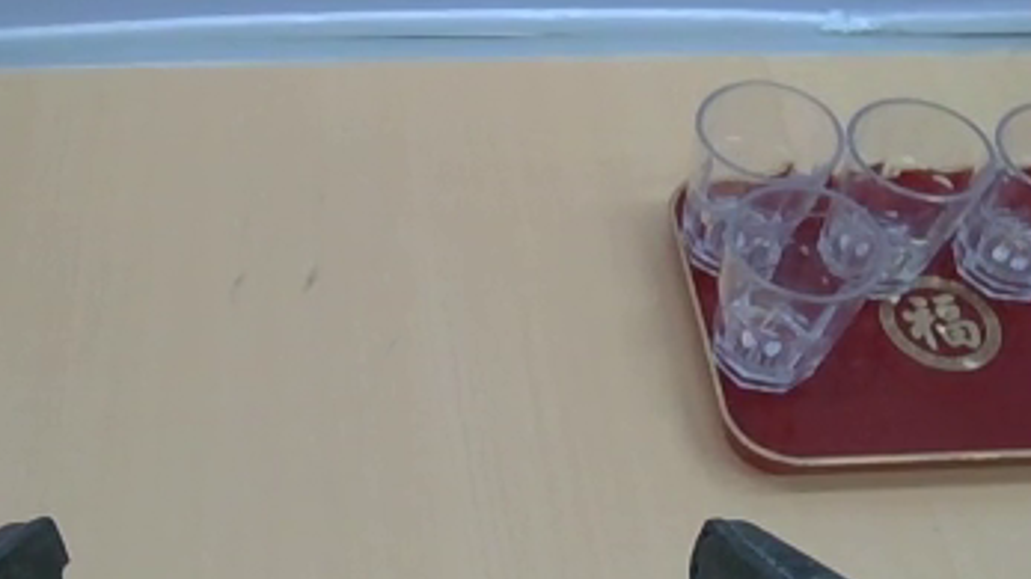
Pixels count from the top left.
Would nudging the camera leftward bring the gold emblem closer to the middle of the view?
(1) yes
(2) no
2
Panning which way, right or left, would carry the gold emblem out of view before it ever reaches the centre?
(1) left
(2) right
1
